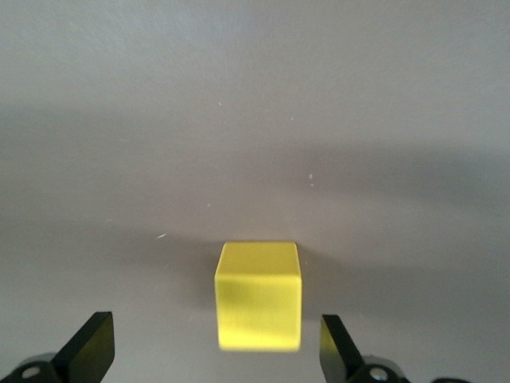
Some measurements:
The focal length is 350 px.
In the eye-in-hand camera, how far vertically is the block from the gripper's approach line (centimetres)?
0.8 cm up
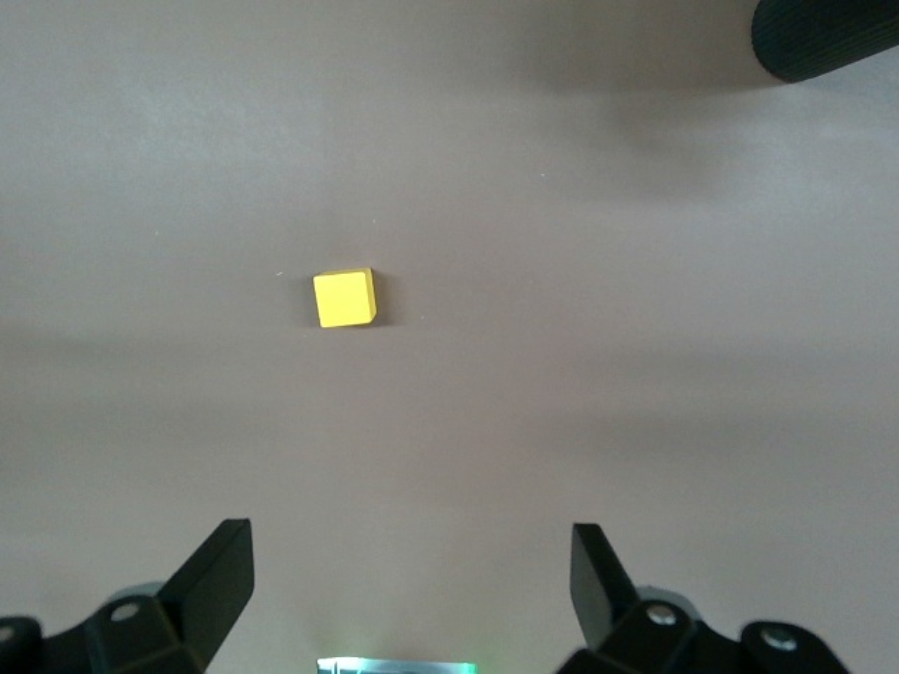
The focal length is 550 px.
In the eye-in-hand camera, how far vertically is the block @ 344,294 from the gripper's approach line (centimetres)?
6.1 cm up
